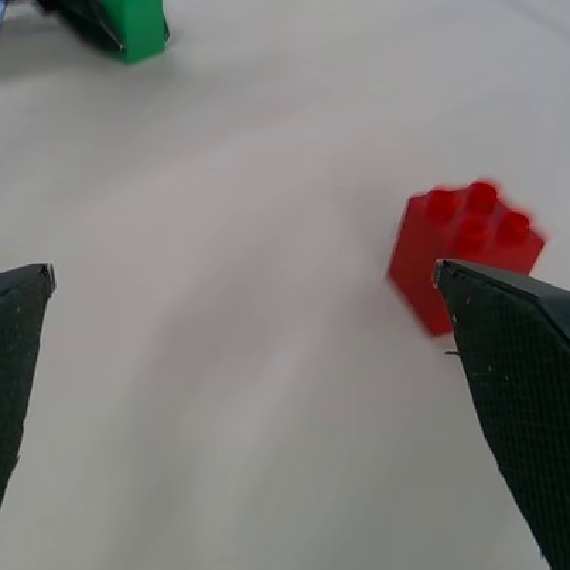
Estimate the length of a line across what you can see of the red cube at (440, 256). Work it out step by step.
Real size ≈ 4.7 cm
Endpoints: (396, 290), (507, 206)
Apparent size = √((507 - 396)² + (290 - 206)²) = 139 px
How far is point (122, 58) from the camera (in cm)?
35.5
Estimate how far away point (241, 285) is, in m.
0.210
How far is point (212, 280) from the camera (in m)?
0.212
